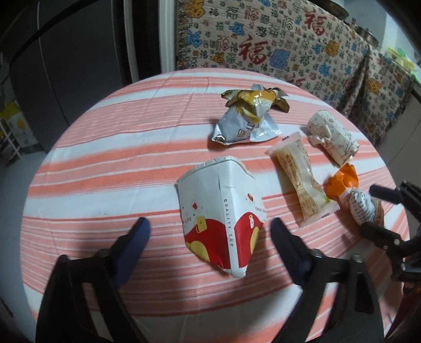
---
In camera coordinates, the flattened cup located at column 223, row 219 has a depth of 9.7 cm.
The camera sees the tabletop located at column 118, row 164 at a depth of 14.9 cm.
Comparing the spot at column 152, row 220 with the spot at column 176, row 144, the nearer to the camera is the spot at column 152, row 220.
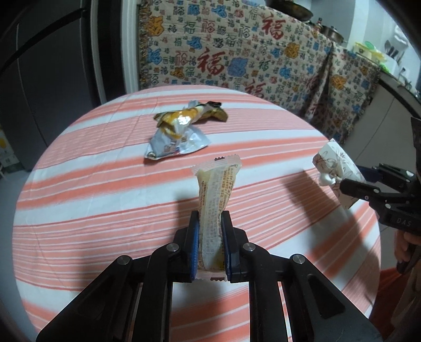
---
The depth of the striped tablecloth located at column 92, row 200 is 15.5 cm.
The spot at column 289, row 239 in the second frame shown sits 15.9 cm from the camera.
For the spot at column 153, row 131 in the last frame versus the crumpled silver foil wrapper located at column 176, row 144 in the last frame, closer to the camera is the crumpled silver foil wrapper located at column 176, row 144 in the last frame.
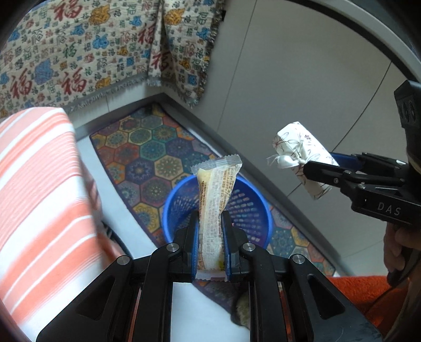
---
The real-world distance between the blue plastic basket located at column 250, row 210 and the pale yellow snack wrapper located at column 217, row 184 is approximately 35.2 cm.
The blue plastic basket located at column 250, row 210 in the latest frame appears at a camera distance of 44.2 cm.
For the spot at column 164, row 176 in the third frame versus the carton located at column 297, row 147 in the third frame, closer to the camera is the carton located at column 297, row 147 in the third frame.
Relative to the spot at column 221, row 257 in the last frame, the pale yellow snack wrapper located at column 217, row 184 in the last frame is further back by 3.3 cm.
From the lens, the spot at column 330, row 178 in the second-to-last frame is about 14.9 cm away.
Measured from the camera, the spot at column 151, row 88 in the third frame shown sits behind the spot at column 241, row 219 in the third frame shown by 29.8 cm.
